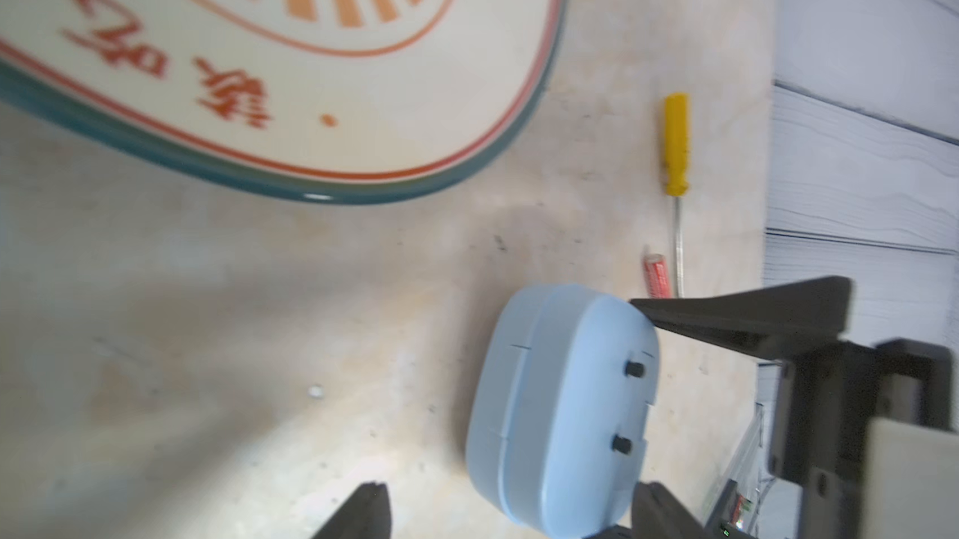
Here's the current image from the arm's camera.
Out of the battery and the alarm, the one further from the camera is the battery.
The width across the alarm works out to 6.9 centimetres.
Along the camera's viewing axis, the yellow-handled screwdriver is 27.0 centimetres out.
